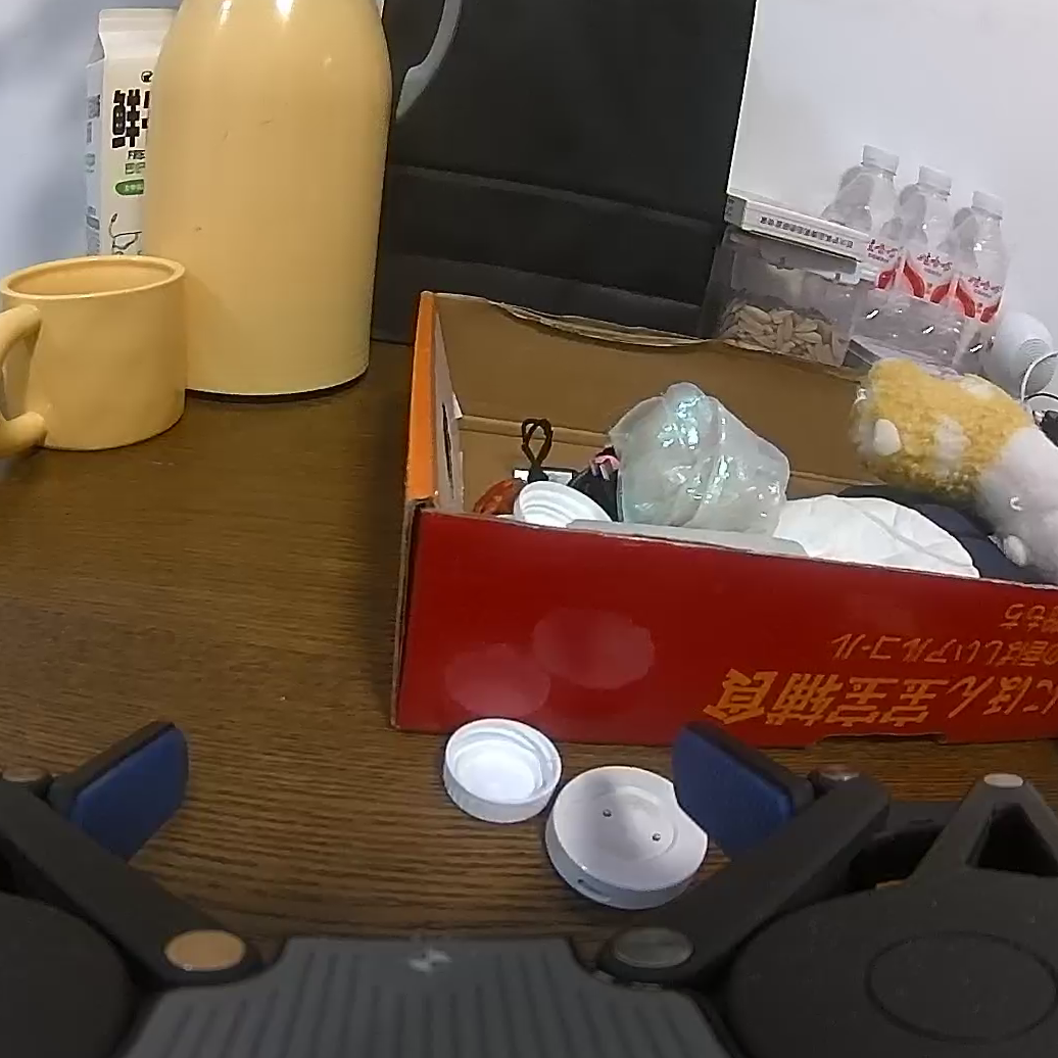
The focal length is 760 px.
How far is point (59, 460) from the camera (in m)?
0.322
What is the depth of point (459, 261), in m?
0.505
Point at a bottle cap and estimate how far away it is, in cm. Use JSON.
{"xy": [546, 500], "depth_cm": 26.9}
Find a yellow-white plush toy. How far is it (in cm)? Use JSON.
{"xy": [960, 441], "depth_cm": 26.6}
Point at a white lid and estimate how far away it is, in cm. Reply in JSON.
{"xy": [500, 768], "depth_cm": 18.6}
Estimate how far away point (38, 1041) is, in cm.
4.3
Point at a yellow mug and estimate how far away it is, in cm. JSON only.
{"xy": [81, 353], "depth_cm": 30.7}
